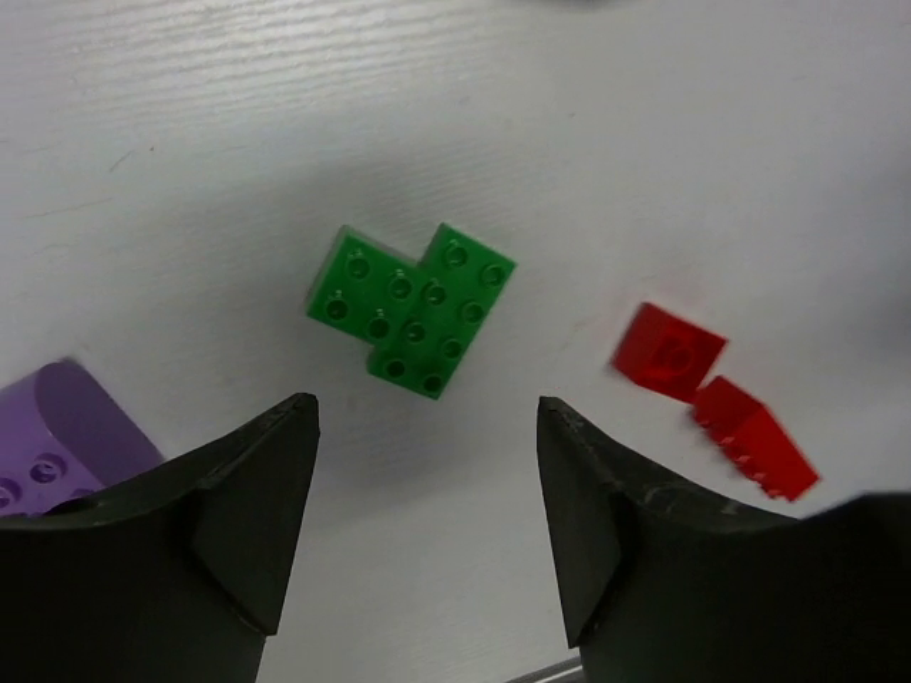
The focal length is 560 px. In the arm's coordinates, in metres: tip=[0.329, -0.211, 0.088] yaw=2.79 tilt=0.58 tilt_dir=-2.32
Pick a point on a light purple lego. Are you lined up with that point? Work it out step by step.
Light purple lego: at (71, 444)
Where the gripper would land: (392, 341)
Error right in the picture ≈ -0.103 m
Error up in the picture ≈ -0.020 m
Picture right, in the arm's axes = (cos(yaw), sin(yaw)) = (cos(2.79), sin(2.79)) = (-0.939, 0.344)
Picture up, in the arm's axes = (-sin(yaw), cos(yaw)) = (-0.344, -0.939)
Move = error right × picture right + error up × picture up = -0.103 × (-0.939, 0.344) + (-0.020) × (-0.344, -0.939) = (0.104, -0.017) m
Goal = tip + move = (0.329, -0.211) + (0.104, -0.017) = (0.433, -0.228) m
Distance to move = √(0.104² + (-0.017)²) = 0.105 m
Lined up (within 0.02 m)? 0.105 ≥ 0.02, so no
